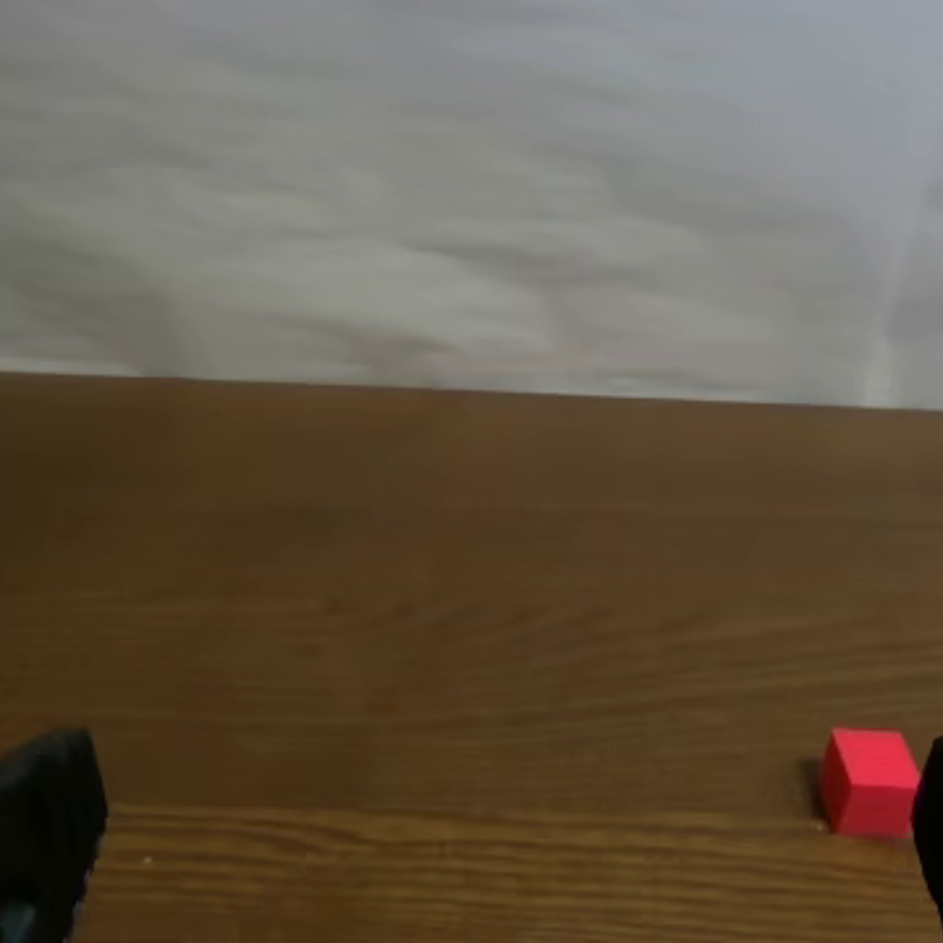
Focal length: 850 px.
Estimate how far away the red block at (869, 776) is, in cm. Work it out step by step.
Actual span ≈ 3.6 cm
Opposite edges: (866, 833), (872, 731)
Span in pixels = √((872 − 866)² + (833 − 731)²) = 102 px
Distance = focal length × actual span ÷ span in pixels = 850 × 3.6 ÷ 102 = 30.0 cm
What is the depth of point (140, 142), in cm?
56.2
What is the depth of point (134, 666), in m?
0.367
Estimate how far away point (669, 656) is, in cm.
38.9
